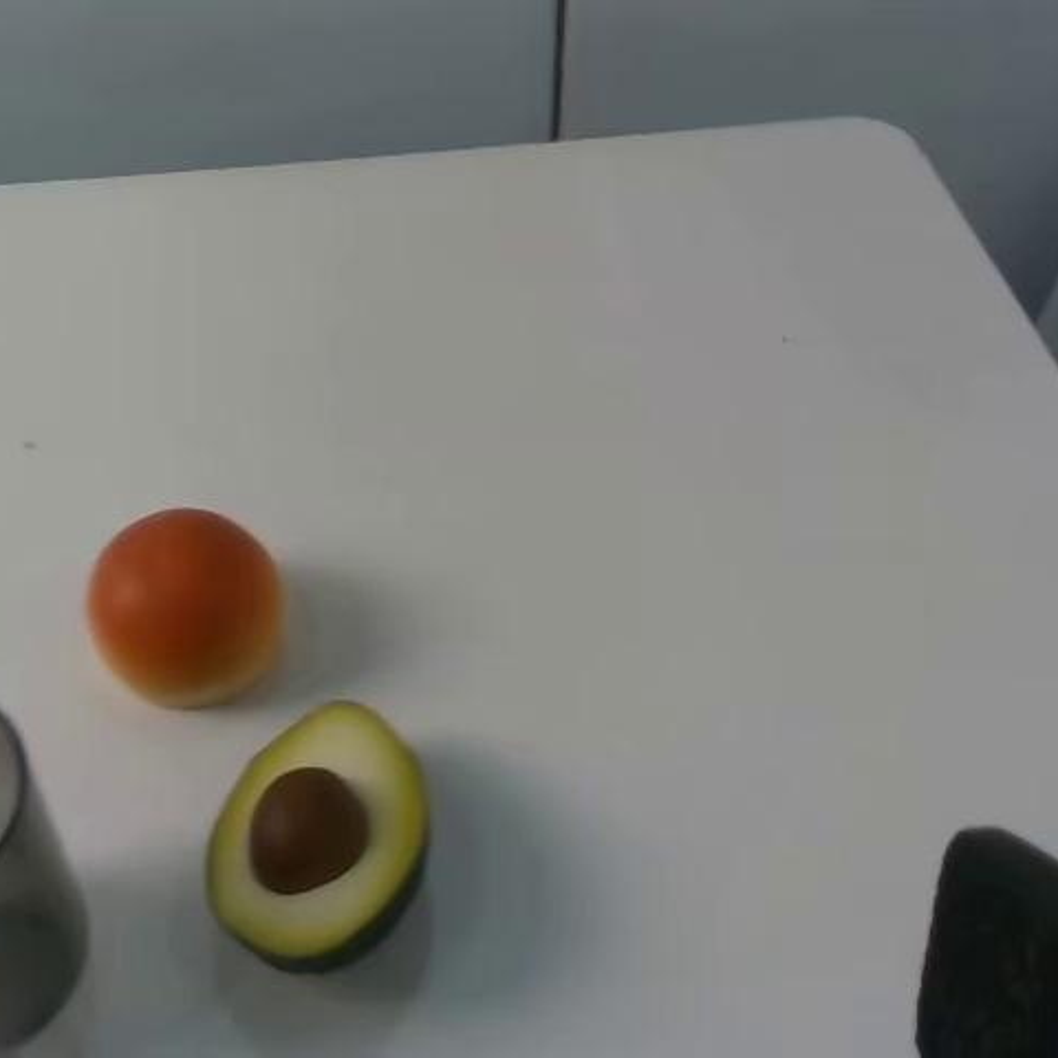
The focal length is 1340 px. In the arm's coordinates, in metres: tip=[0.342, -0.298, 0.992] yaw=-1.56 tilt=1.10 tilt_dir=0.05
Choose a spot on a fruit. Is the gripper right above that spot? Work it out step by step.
Fruit: at (318, 847)
Where the gripper would land: below the picture
Error right in the picture ≈ -0.024 m
Error up in the picture ≈ 0.115 m
Picture right, in the arm's axes = (cos(yaw), sin(yaw)) = (cos(-1.56), sin(-1.56)) = (0.011, -1.000)
Picture up, in the arm's axes = (-sin(yaw), cos(yaw)) = (1.000, 0.011)
Move = error right × picture right + error up × picture up = -0.024 × (0.011, -1.000) + 0.115 × (1.000, 0.011) = (0.115, 0.025) m
Target = tip + move = (0.342, -0.298) + (0.115, 0.025) = (0.457, -0.273) m
Length of the move = √(0.115² + 0.025²) = 0.118 m
Lined up (within 0.02 m)? 0.118 ≥ 0.02, so no
